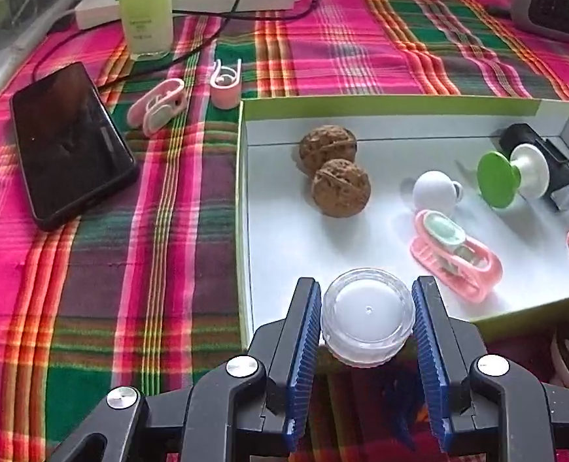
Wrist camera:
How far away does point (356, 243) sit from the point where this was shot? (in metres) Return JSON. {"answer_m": 0.203}
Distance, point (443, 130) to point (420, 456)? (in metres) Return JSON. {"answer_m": 0.198}
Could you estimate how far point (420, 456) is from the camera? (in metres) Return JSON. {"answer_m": 0.140}
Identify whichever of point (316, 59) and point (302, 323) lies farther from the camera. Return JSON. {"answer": "point (316, 59)"}
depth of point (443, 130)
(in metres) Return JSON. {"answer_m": 0.244}
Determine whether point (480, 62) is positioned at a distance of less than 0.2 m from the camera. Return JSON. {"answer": false}
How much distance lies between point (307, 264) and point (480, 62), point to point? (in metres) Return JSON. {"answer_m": 0.267}
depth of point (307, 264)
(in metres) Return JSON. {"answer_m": 0.196}
